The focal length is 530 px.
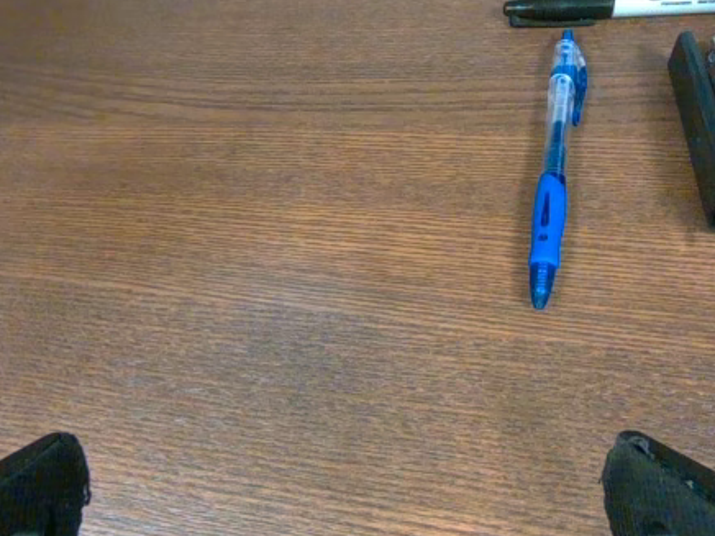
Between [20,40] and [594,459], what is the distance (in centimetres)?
41.3

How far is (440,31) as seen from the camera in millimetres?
279

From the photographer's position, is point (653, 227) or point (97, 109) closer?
point (653, 227)

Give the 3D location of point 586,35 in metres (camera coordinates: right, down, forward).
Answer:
(0.111, -0.113, 0.258)

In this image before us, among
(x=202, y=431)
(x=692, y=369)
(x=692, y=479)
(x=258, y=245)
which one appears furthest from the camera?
(x=258, y=245)

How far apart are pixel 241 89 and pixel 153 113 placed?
5.1 cm

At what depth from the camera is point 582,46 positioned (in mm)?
255

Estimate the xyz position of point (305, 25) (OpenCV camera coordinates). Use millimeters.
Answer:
(-30, -138, 302)

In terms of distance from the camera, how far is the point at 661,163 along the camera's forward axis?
0.714ft

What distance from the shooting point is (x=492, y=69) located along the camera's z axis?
259 millimetres

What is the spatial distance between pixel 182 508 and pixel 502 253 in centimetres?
15.2

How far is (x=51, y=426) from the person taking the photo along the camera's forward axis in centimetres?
21.1

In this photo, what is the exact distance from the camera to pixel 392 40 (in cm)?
28.3

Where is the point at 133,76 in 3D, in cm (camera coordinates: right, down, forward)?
(-13.1, -11.2, 31.0)

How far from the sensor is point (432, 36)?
0.28 m

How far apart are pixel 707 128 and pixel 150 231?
23.9 cm

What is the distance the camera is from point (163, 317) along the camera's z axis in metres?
0.23

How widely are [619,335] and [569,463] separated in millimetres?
49

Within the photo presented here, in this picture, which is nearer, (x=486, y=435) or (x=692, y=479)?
(x=692, y=479)

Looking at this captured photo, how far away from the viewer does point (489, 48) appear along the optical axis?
26.6cm

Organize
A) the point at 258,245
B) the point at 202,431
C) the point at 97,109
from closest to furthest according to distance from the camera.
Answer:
the point at 202,431, the point at 258,245, the point at 97,109

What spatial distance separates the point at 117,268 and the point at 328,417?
0.411ft

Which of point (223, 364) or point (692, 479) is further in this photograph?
point (223, 364)
